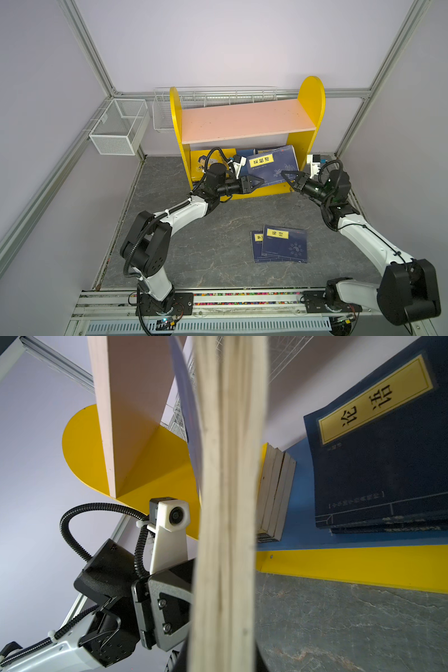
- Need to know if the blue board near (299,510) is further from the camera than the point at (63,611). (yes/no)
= No
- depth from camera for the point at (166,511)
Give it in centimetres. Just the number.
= 22.1
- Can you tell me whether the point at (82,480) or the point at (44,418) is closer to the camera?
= point at (82,480)
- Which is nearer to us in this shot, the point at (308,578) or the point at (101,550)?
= point at (101,550)
